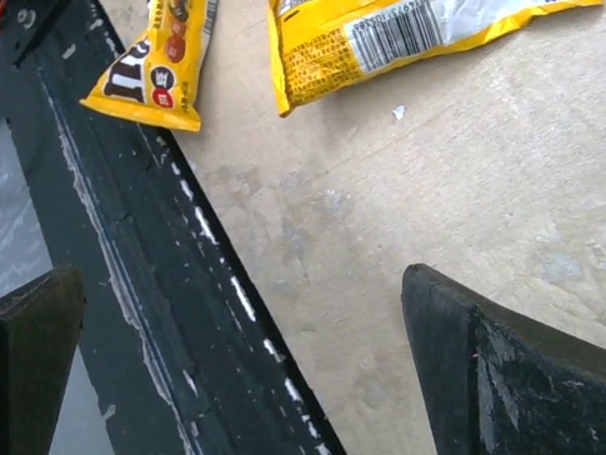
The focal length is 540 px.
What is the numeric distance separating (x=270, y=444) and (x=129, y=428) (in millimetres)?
84

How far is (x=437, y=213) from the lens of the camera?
0.673 feet

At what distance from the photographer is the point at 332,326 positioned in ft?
0.732

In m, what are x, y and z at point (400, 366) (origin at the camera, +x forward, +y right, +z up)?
(0.207, 0.035, -0.051)

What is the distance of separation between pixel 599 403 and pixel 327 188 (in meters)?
0.168

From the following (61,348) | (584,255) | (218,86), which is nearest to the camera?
(61,348)

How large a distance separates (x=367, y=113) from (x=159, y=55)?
0.343 feet

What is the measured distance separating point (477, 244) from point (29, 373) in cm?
15.0

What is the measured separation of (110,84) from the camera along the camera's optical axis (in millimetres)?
265

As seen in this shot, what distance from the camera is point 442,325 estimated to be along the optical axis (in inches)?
4.79

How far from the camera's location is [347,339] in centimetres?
21.9

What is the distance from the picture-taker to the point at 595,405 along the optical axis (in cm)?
7.0

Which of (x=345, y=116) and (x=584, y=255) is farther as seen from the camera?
(x=345, y=116)

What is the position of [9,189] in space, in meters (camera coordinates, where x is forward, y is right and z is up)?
(0.357, -0.204, 0.026)

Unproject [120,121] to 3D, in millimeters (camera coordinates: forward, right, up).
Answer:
(308, -107, 62)

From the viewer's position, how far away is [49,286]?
0.116 metres

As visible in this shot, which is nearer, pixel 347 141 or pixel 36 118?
pixel 347 141

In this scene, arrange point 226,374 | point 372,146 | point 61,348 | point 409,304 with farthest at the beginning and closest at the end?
point 226,374
point 372,146
point 409,304
point 61,348

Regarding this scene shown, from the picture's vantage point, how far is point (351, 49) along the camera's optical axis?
198 mm

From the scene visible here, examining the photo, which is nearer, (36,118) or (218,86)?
(218,86)

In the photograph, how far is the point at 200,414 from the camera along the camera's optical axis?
0.248 meters

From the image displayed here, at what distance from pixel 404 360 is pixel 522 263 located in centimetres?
5.5

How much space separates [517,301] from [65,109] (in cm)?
28.9
